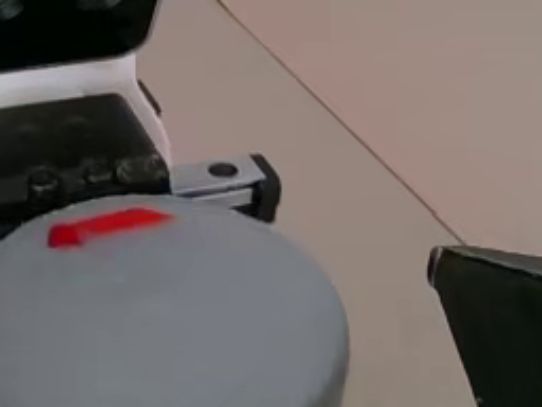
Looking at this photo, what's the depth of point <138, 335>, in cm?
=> 9.0
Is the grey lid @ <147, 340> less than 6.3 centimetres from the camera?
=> No
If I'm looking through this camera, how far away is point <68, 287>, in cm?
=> 9.5
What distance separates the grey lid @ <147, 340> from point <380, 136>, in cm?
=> 44.2
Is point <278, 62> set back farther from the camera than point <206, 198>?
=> Yes
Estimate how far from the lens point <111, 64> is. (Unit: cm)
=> 15.5
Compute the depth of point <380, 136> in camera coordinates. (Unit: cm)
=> 52.0
